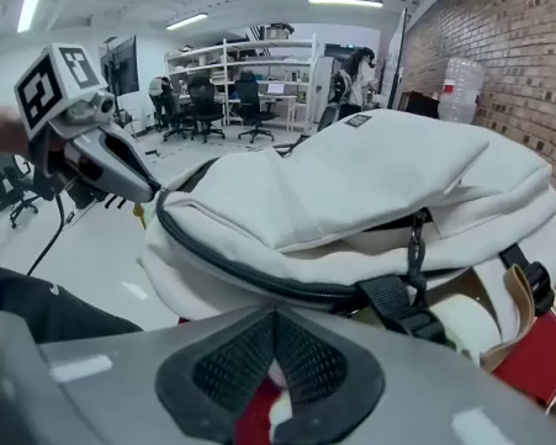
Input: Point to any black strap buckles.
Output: (x=421, y=318)
